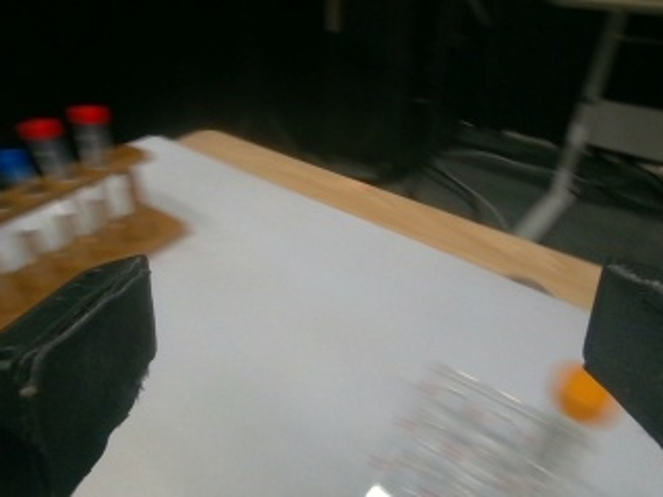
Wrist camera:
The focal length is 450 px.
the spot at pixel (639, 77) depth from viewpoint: 1615 millimeters
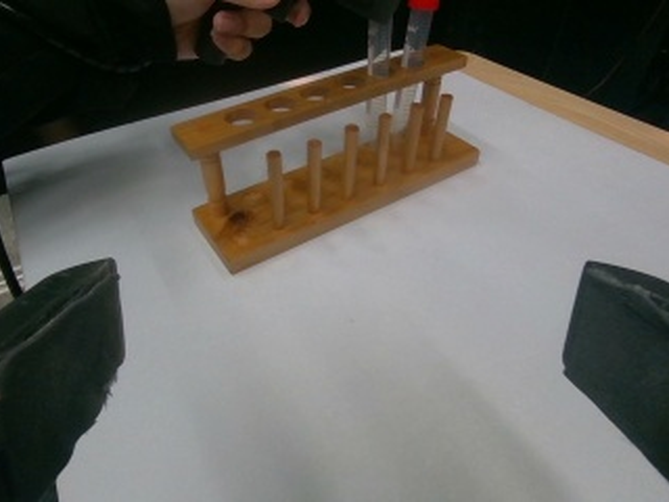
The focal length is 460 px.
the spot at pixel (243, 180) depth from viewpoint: 393 millimeters
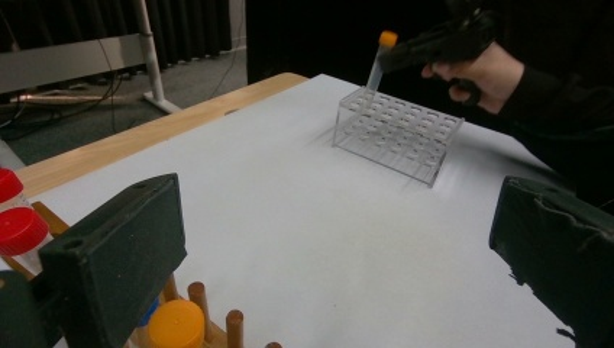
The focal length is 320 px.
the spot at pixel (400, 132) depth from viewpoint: 404 millimeters
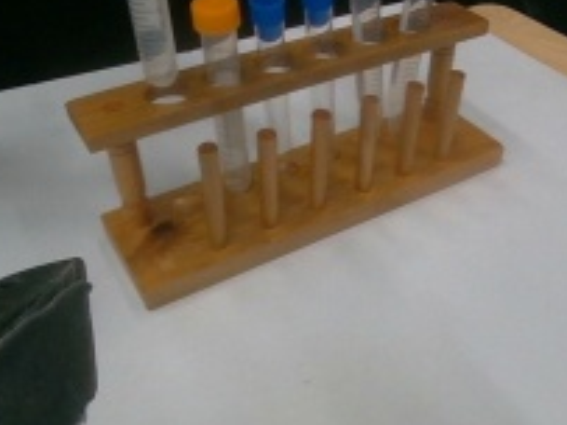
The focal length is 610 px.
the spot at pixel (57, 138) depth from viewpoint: 427 millimeters
